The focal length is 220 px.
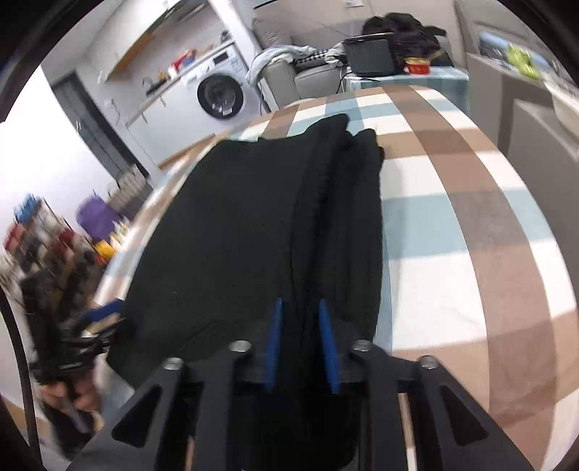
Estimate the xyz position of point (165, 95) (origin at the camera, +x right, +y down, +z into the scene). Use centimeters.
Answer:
(-166.4, -193.7, 191.0)

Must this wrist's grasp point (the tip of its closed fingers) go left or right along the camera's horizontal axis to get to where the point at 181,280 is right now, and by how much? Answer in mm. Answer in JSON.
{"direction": "left", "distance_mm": 107}

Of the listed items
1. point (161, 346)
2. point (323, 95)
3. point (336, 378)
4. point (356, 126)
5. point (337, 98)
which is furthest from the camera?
point (323, 95)

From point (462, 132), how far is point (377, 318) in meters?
0.304

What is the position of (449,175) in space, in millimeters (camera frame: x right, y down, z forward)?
(169, -82, 195)

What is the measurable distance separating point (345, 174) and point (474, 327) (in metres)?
0.175

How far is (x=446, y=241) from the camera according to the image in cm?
15.8

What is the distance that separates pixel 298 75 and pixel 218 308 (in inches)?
80.46

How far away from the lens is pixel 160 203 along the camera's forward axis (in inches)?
18.33

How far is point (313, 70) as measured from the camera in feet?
4.671

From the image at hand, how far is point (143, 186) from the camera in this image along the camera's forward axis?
1.440 m

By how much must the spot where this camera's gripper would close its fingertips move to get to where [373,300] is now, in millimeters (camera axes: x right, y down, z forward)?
(50, -2, 12)

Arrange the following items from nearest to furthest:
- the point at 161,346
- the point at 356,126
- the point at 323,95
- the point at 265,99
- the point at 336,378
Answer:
the point at 336,378, the point at 161,346, the point at 356,126, the point at 323,95, the point at 265,99

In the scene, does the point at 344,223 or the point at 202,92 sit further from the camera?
the point at 202,92

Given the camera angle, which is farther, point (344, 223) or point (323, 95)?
point (323, 95)

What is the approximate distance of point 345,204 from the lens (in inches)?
7.08

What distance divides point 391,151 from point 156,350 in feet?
1.129

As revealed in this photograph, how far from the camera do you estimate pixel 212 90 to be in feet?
5.940

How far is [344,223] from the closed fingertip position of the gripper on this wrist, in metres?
0.077

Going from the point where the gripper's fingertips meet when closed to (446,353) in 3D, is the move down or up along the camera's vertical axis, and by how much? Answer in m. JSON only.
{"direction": "down", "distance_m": 0.034}

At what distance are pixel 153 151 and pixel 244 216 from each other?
12.144ft

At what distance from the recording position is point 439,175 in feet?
0.655

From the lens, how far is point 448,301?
131 mm

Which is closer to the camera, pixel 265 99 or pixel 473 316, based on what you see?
pixel 473 316

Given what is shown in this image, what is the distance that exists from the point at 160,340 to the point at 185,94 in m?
2.854

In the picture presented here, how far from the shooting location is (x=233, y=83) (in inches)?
65.60

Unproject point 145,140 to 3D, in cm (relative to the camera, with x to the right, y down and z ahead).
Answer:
(-237.6, -169.9, 253.8)
